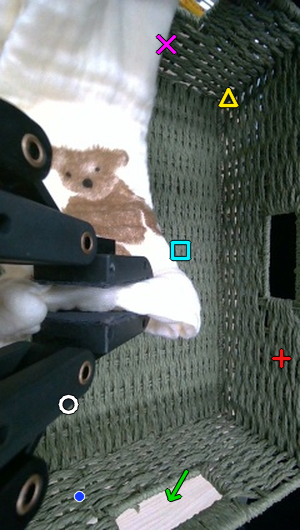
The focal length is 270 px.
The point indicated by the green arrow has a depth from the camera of 30.0 centimetres.
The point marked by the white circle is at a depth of 6.1 centimetres.
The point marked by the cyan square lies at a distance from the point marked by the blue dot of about 22.9 centimetres.
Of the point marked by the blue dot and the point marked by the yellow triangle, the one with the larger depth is the point marked by the yellow triangle.
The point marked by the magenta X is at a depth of 24.0 centimetres.
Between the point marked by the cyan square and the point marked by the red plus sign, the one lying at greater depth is the point marked by the cyan square.
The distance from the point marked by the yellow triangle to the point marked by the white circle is 35.1 centimetres.
